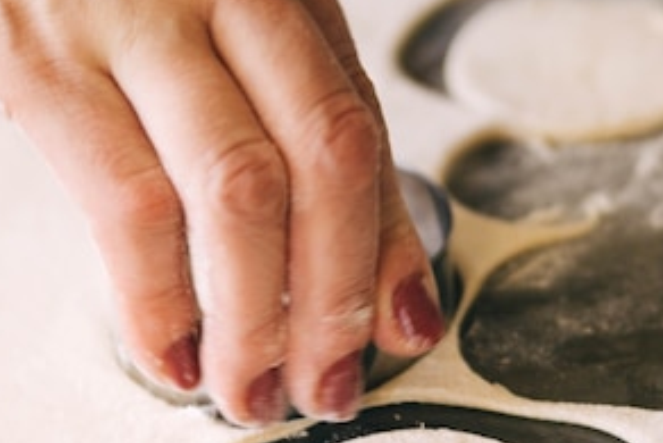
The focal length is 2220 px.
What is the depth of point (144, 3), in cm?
38.7
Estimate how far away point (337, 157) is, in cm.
38.3
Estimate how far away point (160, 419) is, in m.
0.440
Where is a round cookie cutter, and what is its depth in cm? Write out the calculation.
Pixel: (375, 360)
Opposite edges: (166, 400), (448, 237)
Span in pixels = √((448 − 166)² + (400 − 237)²) = 326 px
Actual span ≈ 6.9 cm
Distance = focal length × actual span ÷ span in pixels = 2220 × 6.9 ÷ 326 = 47.0 cm
